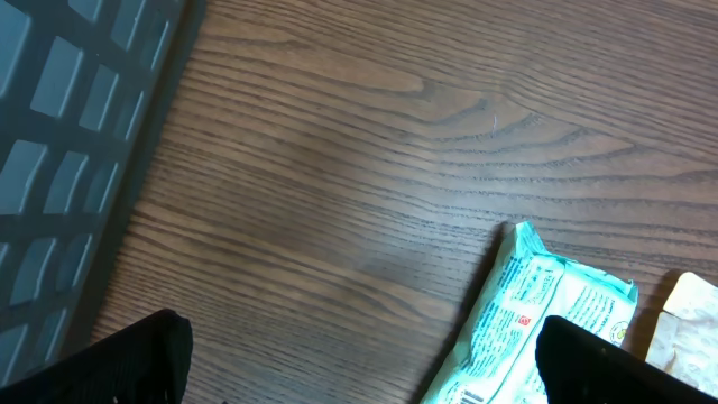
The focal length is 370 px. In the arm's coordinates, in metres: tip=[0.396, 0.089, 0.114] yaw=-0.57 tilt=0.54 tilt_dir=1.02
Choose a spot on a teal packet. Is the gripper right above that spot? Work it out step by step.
Teal packet: at (542, 285)
Spot straight below the gripper: (361, 277)
Gap right in the image ≈ 0.091 m
Gap up in the image ≈ 0.000 m
Image right, in the arm's axes = (cos(yaw), sin(yaw)) = (cos(-0.57), sin(-0.57)) = (0.842, -0.540)
Image up, in the arm's axes = (-sin(yaw), cos(yaw)) = (0.540, 0.842)
Move = gap right × image right + gap up × image up = 0.091 × (0.842, -0.540) + 0.000 × (0.540, 0.842) = (0.077, -0.049) m
New position = tip + move = (0.396, 0.089) + (0.077, -0.049) = (0.473, 0.040) m
Length of the move = √(0.077² + (-0.049)²) = 0.091 m
Lined up (within 0.02 m)? 0.091 ≥ 0.02, so no
